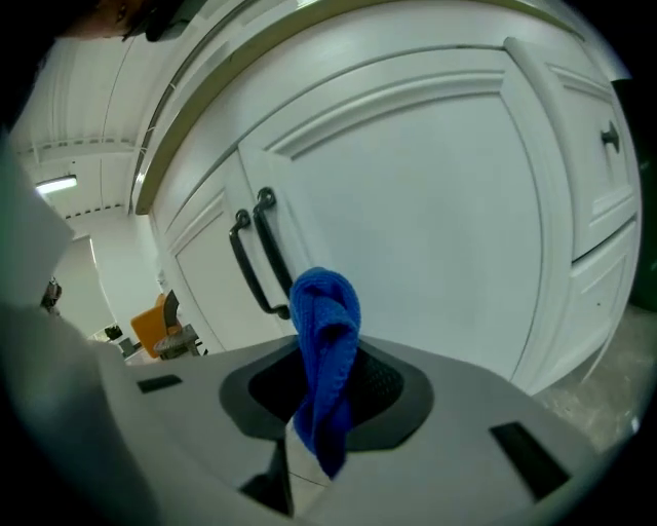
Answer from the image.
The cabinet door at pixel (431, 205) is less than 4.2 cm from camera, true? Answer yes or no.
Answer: no
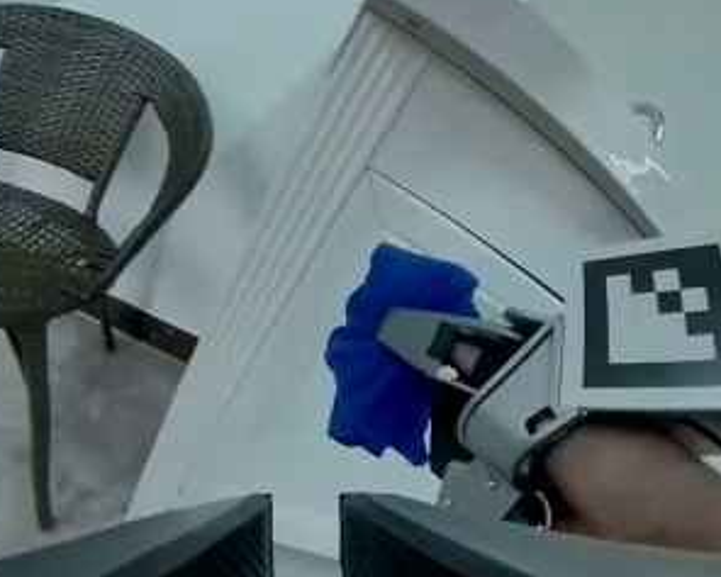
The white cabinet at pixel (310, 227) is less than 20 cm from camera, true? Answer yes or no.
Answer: no
